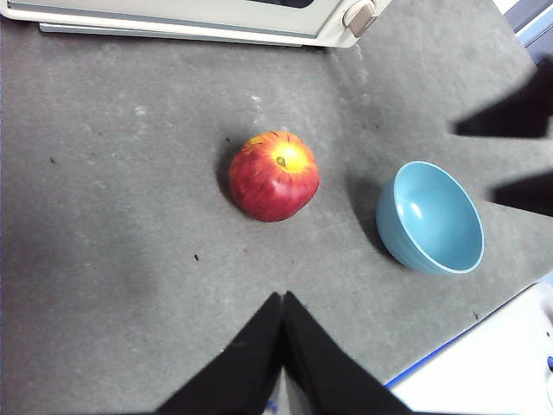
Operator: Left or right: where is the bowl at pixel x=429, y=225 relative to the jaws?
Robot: right
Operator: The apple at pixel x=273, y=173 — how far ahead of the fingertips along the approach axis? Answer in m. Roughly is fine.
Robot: 0.19 meters
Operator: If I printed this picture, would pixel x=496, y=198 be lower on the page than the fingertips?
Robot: no
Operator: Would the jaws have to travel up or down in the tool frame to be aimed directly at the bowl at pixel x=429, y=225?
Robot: down
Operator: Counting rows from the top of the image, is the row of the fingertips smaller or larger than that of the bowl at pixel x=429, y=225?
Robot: larger
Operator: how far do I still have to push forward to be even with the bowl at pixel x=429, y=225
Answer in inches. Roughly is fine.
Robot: 12 inches
